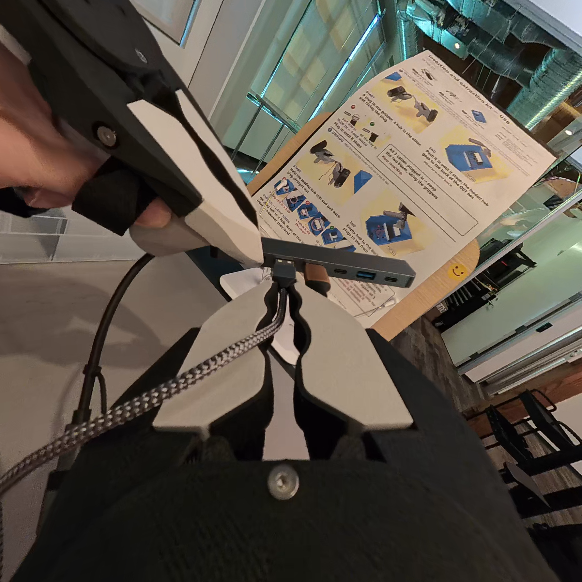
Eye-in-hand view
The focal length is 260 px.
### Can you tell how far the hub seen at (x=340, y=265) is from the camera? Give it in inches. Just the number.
6.5

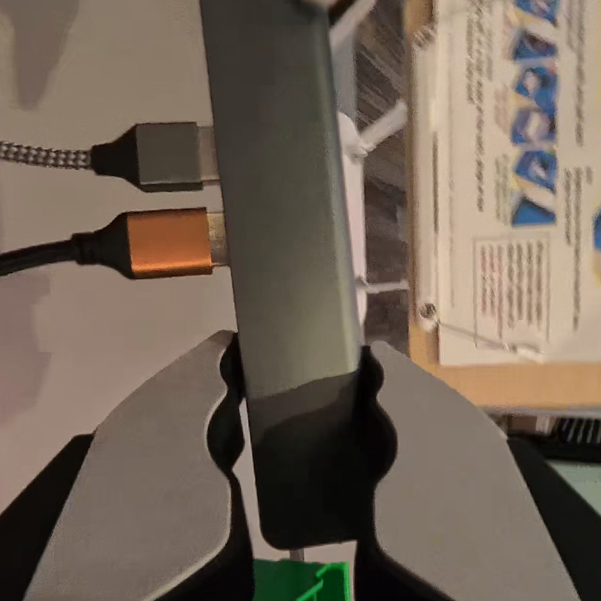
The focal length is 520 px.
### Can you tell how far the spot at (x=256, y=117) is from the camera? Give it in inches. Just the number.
4.7

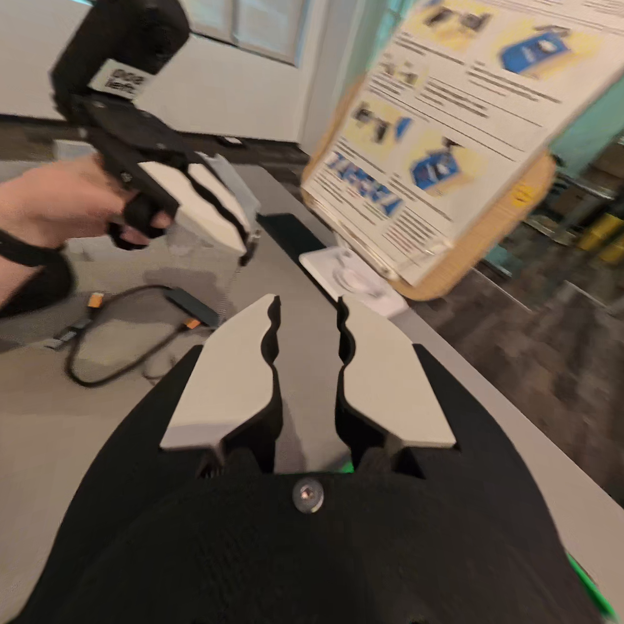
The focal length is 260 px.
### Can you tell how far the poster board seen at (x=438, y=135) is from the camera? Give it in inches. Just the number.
14.3

